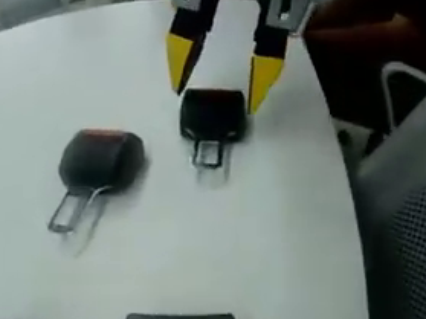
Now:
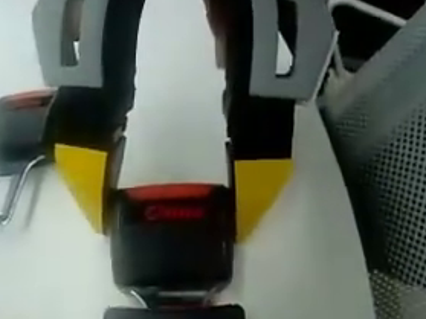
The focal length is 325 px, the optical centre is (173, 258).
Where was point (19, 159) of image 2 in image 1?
[88, 185]
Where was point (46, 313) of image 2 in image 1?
[92, 312]
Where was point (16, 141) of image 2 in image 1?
[88, 168]
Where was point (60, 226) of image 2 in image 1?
[116, 243]
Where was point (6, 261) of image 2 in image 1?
[65, 264]
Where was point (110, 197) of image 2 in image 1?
moved
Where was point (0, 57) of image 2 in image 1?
[77, 88]
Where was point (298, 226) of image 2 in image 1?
[319, 268]
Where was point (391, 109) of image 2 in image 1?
[414, 169]
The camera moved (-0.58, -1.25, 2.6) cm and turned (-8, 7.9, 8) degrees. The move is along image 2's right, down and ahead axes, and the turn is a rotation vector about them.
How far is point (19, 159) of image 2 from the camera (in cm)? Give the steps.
In image 1: (88, 185)
Lens distortion: too large to triangulate
Estimated depth ≈ 15.9 cm
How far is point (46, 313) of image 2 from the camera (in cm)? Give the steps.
In image 1: (92, 312)
Lens distortion: too large to triangulate
Estimated depth ≈ 14.1 cm
